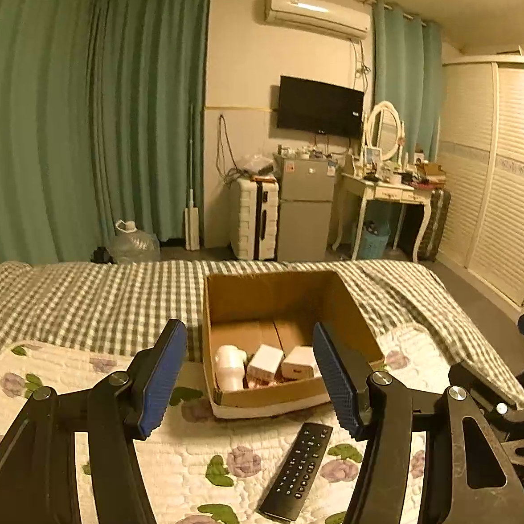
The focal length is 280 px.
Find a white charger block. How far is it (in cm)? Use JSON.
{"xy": [266, 363], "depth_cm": 35.7}
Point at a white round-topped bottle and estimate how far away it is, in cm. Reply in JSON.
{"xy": [230, 363], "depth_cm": 34.0}
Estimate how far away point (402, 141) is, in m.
1.967
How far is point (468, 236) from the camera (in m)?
1.806
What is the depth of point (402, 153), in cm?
203.3
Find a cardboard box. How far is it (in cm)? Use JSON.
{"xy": [357, 321], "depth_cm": 36.0}
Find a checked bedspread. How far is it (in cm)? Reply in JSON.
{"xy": [80, 294], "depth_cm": 45.4}
